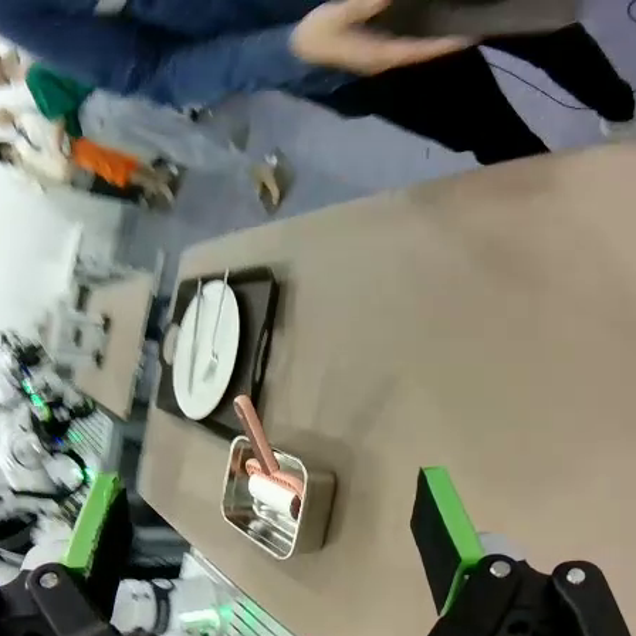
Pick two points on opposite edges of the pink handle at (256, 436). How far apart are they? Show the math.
True size ~ 10.8 cm
Edges: (238, 395), (273, 473)
Size in pixels = sqrt((273 - 238)**2 + (473 - 395)**2) = 85 px
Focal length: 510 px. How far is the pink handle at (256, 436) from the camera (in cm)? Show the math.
Depth = focal length * true size / size in pixels = 510 * 10.8 / 85 = 64.8 cm
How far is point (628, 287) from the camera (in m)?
0.361
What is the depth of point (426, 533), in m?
0.122
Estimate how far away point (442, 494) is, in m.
0.119
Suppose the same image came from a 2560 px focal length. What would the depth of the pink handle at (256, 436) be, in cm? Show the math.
Depth = focal length * true size / size in pixels = 2560 * 10.8 / 85 = 325.3 cm
